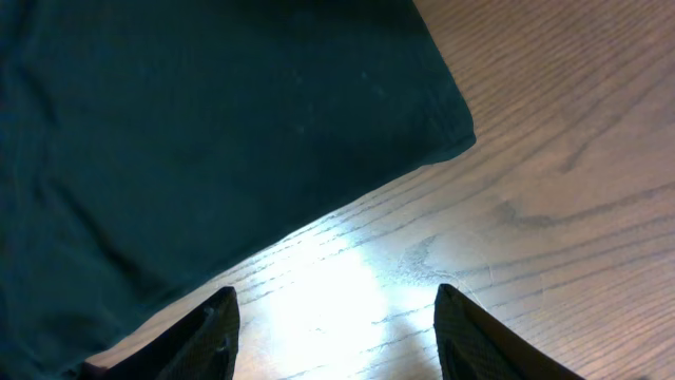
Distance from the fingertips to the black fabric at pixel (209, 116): 17.9cm.
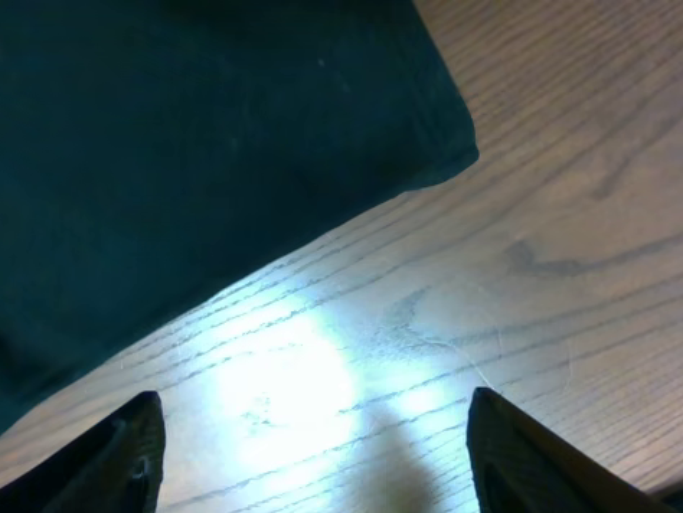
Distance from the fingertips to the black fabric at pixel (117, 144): 17.9cm.
